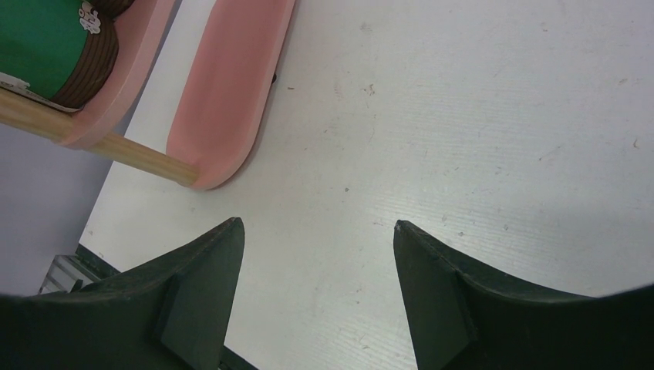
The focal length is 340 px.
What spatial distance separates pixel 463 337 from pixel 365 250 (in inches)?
10.94

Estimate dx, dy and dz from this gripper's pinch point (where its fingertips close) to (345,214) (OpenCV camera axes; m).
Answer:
(0.026, 0.015, 0.226)

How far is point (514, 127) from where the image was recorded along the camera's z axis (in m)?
0.31

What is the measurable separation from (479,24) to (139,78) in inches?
14.11

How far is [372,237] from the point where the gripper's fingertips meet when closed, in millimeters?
213

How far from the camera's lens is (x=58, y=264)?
2.108 feet

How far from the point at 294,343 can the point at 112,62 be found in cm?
34.6

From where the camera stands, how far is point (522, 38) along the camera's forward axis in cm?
33.4

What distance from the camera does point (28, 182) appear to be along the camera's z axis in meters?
0.60

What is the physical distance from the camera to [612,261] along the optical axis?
0.823ft

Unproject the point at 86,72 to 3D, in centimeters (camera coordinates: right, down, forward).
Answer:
(-22.7, -10.7, 31.6)

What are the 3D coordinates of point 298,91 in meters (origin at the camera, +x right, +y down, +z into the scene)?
(-0.036, -0.130, 0.468)

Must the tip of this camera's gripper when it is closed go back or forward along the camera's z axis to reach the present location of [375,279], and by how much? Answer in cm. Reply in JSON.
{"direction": "forward", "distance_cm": 18.8}

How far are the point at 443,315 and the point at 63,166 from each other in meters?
0.77

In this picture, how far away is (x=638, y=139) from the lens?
26.5 centimetres

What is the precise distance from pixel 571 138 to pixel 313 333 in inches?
12.11

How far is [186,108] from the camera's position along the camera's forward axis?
0.55 m

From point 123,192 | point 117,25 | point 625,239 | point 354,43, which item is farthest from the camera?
point 123,192

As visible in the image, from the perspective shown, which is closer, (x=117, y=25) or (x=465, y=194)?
(x=465, y=194)

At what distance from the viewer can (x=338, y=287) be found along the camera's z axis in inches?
13.93

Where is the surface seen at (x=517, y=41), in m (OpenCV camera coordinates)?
(0.196, -0.145, 0.336)

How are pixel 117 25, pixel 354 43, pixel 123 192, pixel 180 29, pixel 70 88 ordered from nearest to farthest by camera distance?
pixel 70 88, pixel 117 25, pixel 354 43, pixel 123 192, pixel 180 29

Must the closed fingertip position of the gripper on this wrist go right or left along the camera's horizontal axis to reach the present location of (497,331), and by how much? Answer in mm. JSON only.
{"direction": "right", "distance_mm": 35}

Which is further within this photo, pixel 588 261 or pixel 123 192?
pixel 123 192

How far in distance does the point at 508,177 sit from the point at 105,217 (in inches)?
26.17

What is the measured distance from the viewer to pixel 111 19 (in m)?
0.36

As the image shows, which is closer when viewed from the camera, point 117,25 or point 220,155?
point 117,25
